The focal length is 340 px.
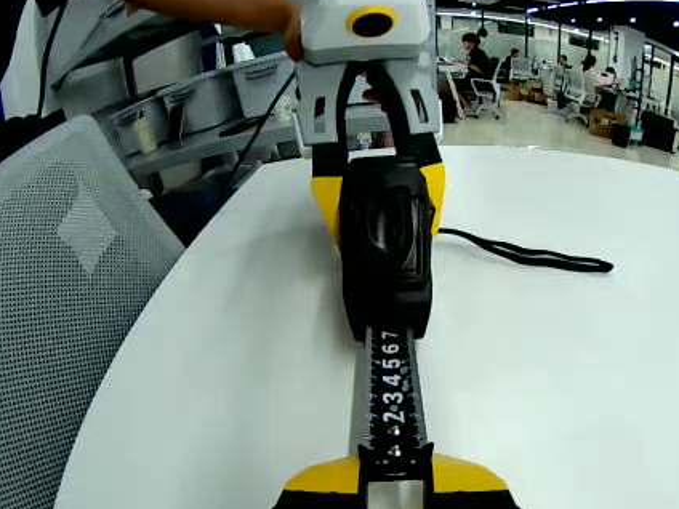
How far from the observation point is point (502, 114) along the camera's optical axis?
13.220ft

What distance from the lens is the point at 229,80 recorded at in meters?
1.204

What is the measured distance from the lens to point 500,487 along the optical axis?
0.215ft

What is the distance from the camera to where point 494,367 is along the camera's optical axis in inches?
6.16

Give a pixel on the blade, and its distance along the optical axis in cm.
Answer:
(389,384), 13.0 cm

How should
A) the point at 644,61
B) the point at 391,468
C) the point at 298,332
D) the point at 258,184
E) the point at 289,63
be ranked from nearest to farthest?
1. the point at 391,468
2. the point at 298,332
3. the point at 258,184
4. the point at 289,63
5. the point at 644,61

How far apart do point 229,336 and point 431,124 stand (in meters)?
0.194

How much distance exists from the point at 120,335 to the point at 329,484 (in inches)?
10.49

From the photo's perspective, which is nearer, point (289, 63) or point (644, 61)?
point (289, 63)

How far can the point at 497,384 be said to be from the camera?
14.7cm

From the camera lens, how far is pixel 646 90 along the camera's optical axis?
3015 mm

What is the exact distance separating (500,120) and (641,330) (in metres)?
4.475

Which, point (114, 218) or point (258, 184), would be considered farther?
point (258, 184)

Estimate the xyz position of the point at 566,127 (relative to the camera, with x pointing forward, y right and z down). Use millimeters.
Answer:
(3611, 2938, -1862)

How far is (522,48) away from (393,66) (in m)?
6.460

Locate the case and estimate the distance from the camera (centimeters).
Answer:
(386,245), 16.6 centimeters

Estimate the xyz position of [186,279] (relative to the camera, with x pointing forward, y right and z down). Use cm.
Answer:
(28.0, -13.7, 1.8)

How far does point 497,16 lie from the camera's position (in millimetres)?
4443

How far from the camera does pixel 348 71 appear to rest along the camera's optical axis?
207mm
